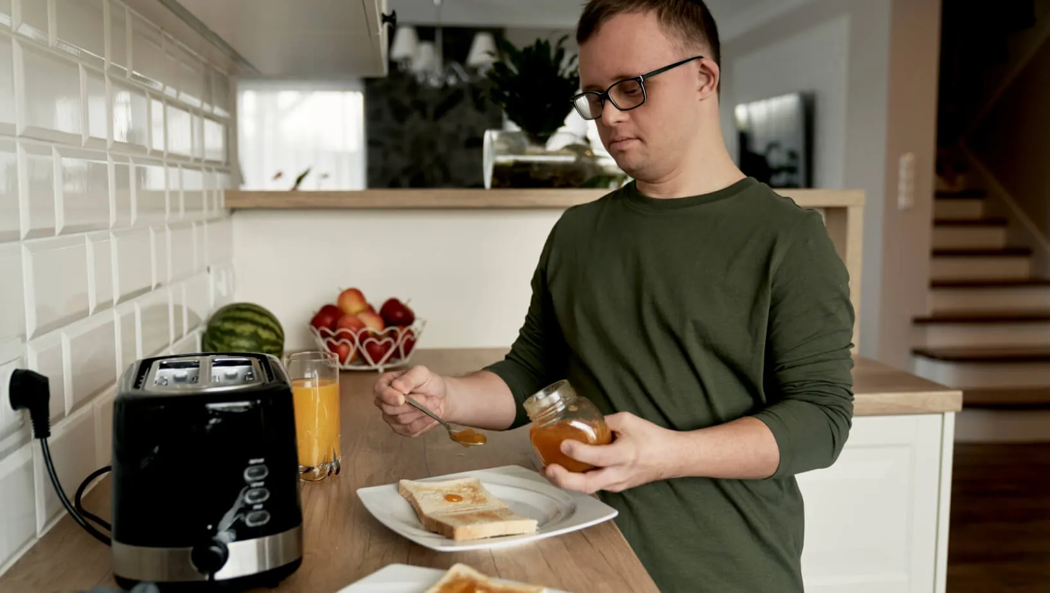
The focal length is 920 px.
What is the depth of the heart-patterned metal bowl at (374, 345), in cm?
194.0
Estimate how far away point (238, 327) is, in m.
1.800
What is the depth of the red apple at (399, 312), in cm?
201.4
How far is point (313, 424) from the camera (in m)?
1.173
